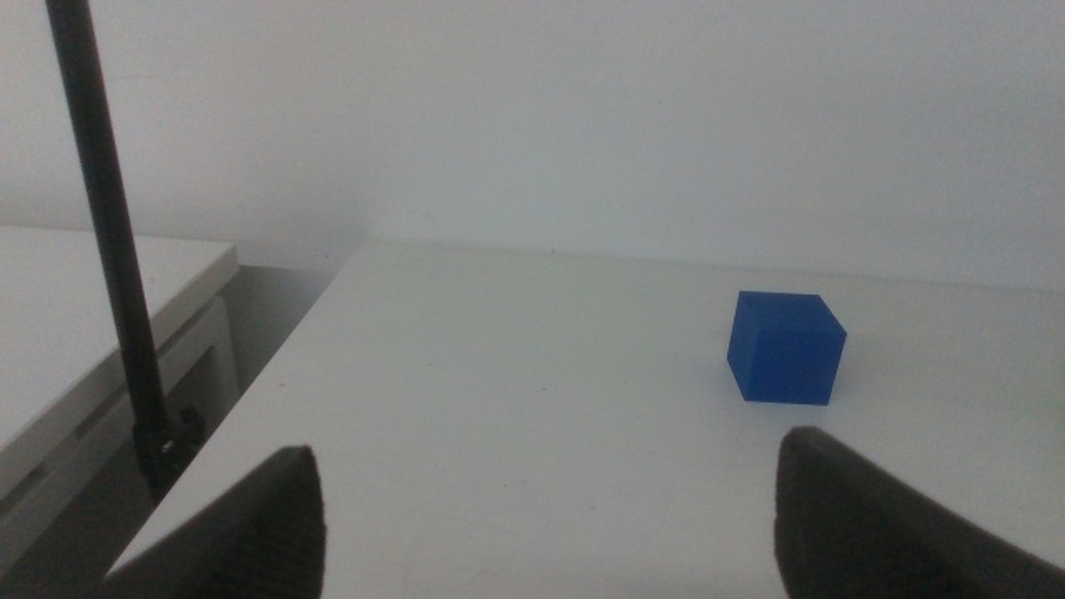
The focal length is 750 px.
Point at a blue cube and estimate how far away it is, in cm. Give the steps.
Position in the image: (784, 346)
Endpoints: (729, 344), (841, 352)
Apparent size = √((841 - 729)² + (352 - 344)²) = 112 px
Real size ≈ 6.9 cm
Distance from the camera = focal length · real size / apparent size = 750 · 6.9 / 112 = 46.2 cm
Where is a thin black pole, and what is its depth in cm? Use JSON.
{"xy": [113, 250], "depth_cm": 44.0}
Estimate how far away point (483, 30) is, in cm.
57.7
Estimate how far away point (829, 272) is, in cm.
64.4
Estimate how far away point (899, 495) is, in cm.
9.3
